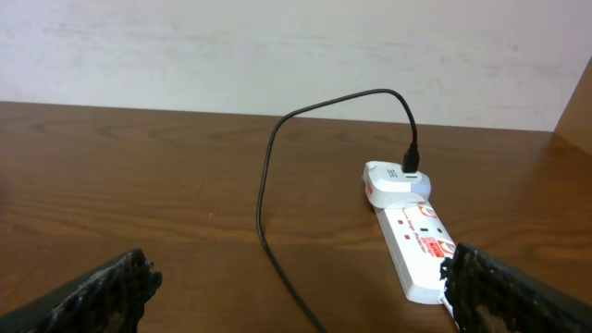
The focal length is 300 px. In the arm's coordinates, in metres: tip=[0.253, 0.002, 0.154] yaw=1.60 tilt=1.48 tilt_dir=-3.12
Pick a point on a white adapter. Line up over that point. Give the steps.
White adapter: at (420, 243)
Where the gripper would land: below the image
Offset right in the image ≈ 0.130 m
Offset up in the image ≈ 0.152 m
Image right, in the arm's axes = (cos(yaw), sin(yaw)) = (cos(1.60), sin(1.60)) = (-0.029, 1.000)
Image up, in the arm's axes = (-sin(yaw), cos(yaw)) = (-1.000, -0.029)
Move = offset right * image right + offset up * image up = 0.130 * (-0.029, 1.000) + 0.152 * (-1.000, -0.029) = (-0.156, 0.126) m
Target = tip + move = (0.253, 0.002) + (-0.156, 0.126) = (0.097, 0.128) m
Distance to move = sqrt((-0.156)^2 + 0.126^2) = 0.201 m
Lined up already (within 0.02 m)? 0.201 >= 0.02, so no
